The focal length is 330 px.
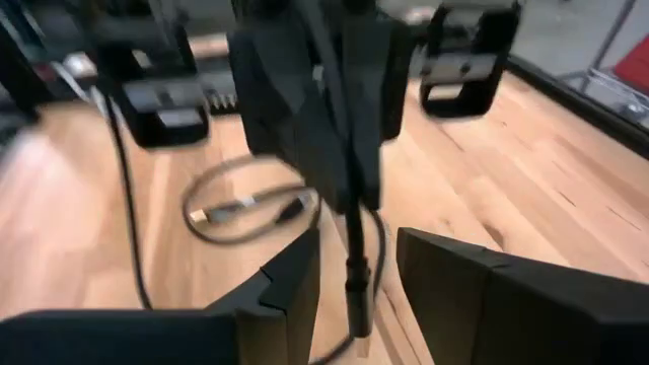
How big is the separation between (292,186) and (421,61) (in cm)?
22.3

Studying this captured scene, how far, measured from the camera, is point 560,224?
1.002 feet

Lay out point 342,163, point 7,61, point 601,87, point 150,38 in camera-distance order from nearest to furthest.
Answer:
point 342,163, point 150,38, point 7,61, point 601,87

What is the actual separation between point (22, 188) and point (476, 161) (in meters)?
0.519

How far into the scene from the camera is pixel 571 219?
0.309 m

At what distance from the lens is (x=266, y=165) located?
382 millimetres

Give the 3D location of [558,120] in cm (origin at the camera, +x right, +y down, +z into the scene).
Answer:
(30.2, -8.4, 42.6)

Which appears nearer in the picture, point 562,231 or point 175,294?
point 175,294

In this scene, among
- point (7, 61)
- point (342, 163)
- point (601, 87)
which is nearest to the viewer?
point (342, 163)

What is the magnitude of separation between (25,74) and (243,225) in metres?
0.430

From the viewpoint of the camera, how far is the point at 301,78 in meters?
0.098

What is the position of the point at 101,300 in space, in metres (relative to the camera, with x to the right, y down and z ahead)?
(-0.186, 0.096, 0.269)

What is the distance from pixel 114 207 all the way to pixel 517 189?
42.4cm

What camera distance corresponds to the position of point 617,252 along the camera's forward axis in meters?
0.281

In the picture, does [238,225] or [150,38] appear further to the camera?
[238,225]

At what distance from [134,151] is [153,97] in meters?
0.319

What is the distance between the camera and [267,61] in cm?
10.5

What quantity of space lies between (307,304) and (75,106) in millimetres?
591

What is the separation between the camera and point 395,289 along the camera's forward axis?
0.265m

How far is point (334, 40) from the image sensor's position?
0.111 m

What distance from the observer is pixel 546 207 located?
0.321 meters

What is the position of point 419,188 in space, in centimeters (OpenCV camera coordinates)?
(9.7, 0.4, 34.6)

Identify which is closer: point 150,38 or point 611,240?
point 150,38
